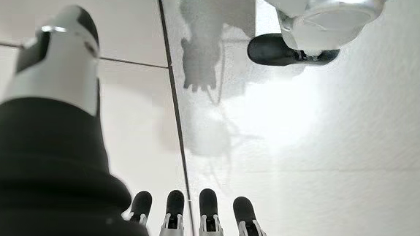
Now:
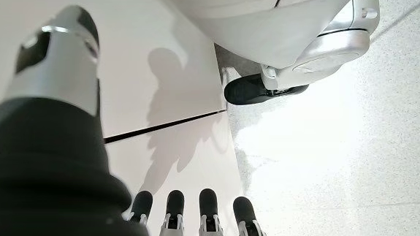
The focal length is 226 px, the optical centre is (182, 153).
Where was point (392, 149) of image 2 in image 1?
[310, 121]
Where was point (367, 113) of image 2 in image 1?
[292, 88]
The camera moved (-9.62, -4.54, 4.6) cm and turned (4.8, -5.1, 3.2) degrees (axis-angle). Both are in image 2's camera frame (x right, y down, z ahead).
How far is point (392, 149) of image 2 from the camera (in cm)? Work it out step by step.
In image 1: (310, 121)
Lens distortion: too large to triangulate
Estimated depth: about 54.1 cm
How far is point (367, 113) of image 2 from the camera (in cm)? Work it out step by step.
In image 1: (292, 88)
Lens distortion: too large to triangulate
Estimated depth: about 54.5 cm
